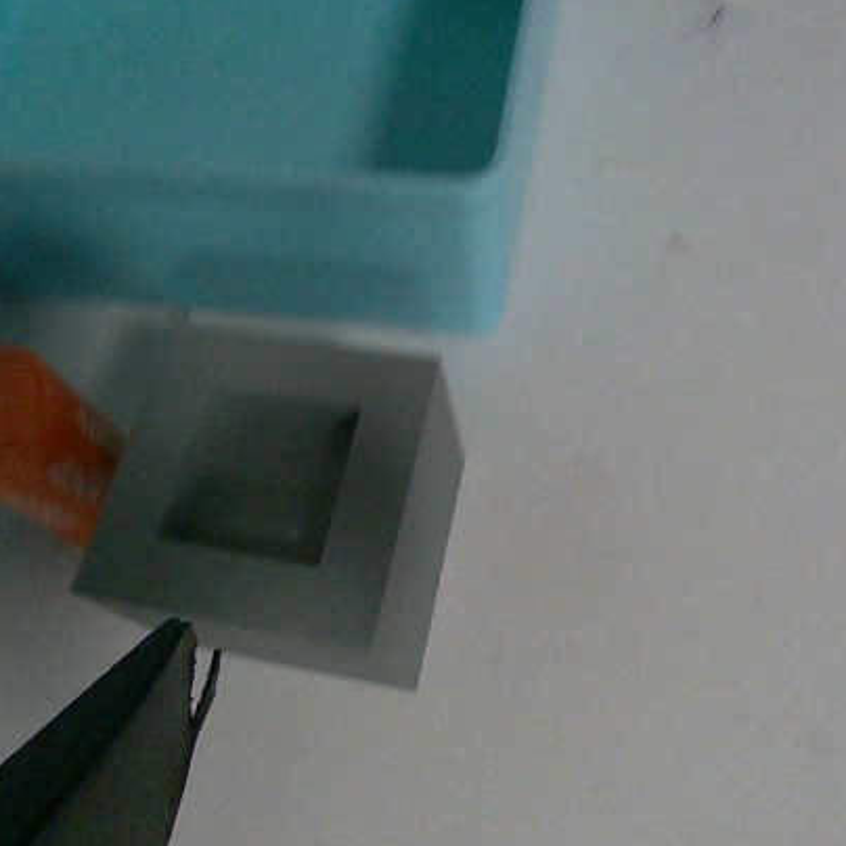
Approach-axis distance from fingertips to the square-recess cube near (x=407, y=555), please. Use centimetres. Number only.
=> 11.8
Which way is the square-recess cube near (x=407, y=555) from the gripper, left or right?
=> left
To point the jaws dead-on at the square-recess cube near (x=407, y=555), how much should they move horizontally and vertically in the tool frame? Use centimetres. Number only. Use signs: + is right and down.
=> -1.6, 8.2
